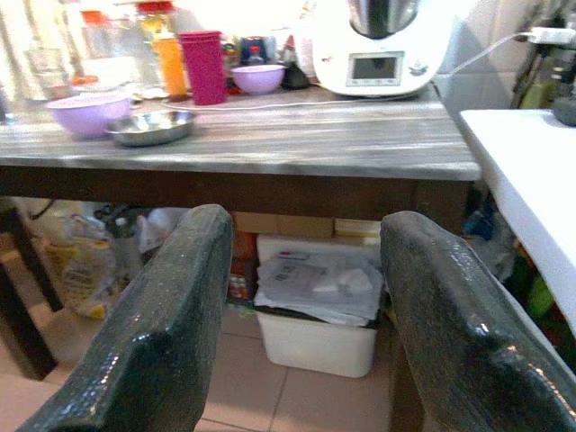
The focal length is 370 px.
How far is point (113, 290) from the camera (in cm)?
122.6
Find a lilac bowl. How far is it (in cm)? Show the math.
Position in the image: (263, 78)
Edges: (233, 79), (281, 79)
Size in pixels = 281 - 233 = 48 px
Real size: about 12.2 cm
Distance = focal length * real size / size in pixels = 370 * 12.2 / 48 = 94.0 cm
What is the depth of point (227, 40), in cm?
107.0
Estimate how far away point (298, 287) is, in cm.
95.9
